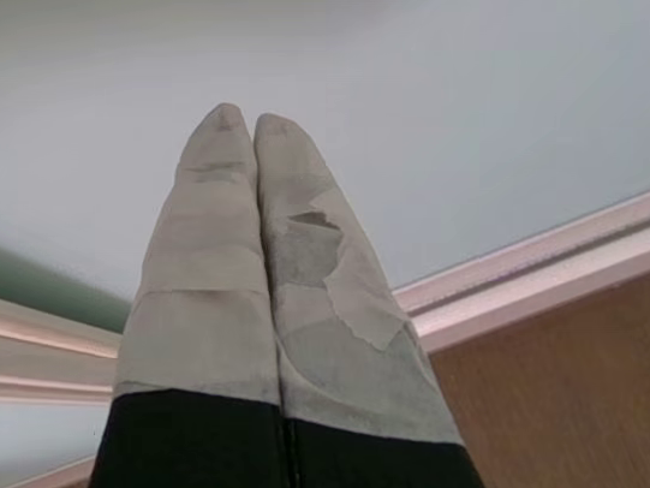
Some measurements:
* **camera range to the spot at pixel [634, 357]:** 0.77 m.
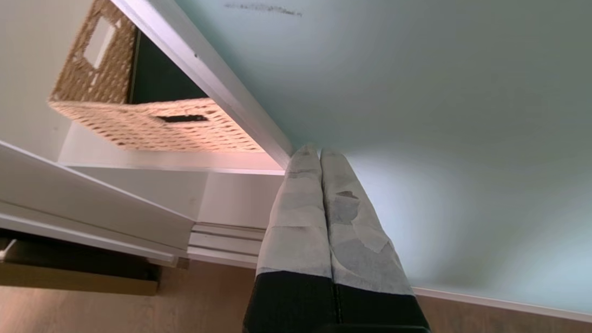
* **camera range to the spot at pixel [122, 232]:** 0.78 m.
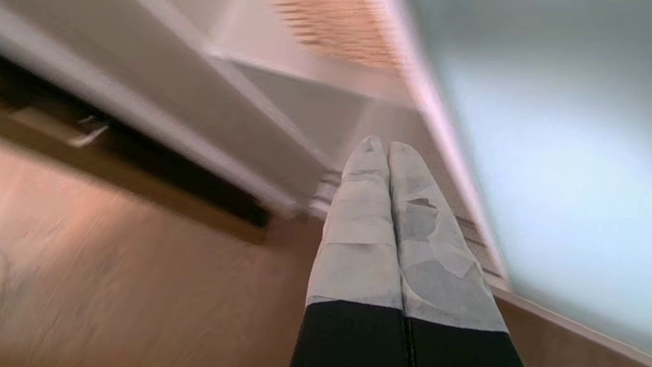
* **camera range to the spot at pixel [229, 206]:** 1.02 m.
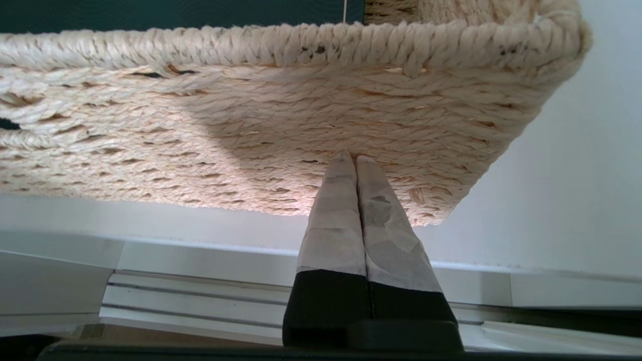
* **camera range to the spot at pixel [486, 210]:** 0.17 m.
